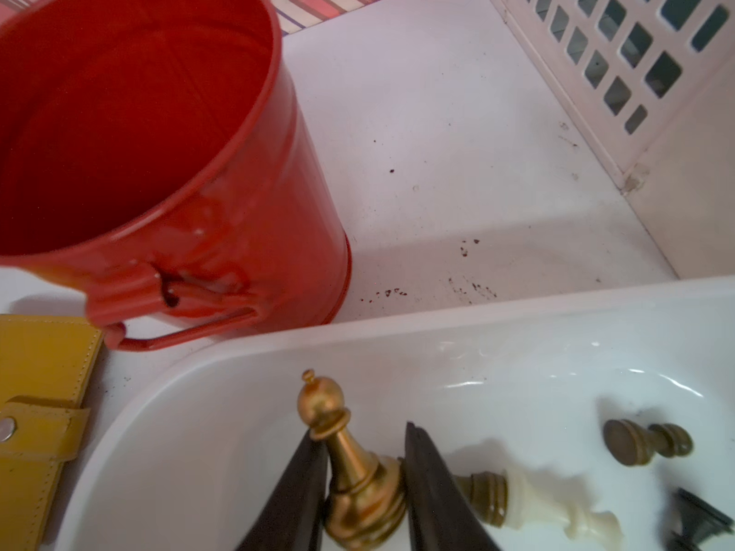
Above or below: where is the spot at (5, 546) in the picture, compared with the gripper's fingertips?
below

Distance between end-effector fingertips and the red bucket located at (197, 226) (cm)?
7.5cm

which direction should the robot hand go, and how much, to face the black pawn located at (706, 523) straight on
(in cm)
right by 12.4cm; down by 3.9cm

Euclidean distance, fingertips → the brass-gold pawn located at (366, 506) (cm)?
1.8cm

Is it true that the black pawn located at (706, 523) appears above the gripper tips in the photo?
no

